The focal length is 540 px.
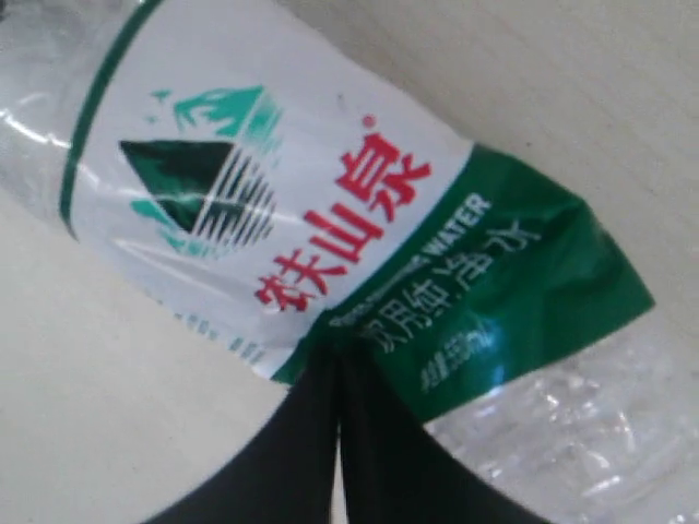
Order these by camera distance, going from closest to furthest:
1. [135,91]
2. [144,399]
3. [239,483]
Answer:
[239,483] < [135,91] < [144,399]

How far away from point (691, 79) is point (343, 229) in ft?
0.189

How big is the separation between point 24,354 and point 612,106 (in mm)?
156

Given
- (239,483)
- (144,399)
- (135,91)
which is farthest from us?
(144,399)

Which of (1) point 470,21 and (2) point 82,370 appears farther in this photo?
(2) point 82,370

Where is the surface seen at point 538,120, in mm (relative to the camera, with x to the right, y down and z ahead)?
(32, -20, 90)

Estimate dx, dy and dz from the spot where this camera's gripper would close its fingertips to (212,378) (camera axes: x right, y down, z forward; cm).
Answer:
(-3.3, 0.2, 1.2)

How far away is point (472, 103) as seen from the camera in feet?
0.307

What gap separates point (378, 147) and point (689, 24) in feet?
0.160

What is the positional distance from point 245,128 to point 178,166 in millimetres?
13

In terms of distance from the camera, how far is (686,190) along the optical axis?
8.6 centimetres

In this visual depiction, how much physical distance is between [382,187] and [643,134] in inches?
1.64

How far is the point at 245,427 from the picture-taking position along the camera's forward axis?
132 mm

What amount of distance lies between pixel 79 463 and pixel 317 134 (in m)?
0.129

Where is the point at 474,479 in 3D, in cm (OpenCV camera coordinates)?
(1.6, 3.1, 7.0)

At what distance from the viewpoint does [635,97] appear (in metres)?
0.084

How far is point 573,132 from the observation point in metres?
0.089

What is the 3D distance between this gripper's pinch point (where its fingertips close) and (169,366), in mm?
46

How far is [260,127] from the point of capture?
0.087m

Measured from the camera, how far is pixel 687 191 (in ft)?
0.281

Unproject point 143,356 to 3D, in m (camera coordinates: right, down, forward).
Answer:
(-0.051, 0.029, 0.136)

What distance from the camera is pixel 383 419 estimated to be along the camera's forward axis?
8.5cm

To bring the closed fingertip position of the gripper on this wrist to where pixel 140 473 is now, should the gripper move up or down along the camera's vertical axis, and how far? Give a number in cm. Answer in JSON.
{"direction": "down", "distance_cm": 3.2}

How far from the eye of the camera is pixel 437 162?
8.8 cm

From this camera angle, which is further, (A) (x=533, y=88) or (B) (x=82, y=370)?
(B) (x=82, y=370)

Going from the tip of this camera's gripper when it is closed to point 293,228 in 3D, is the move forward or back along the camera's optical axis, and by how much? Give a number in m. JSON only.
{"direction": "back", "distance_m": 0.029}
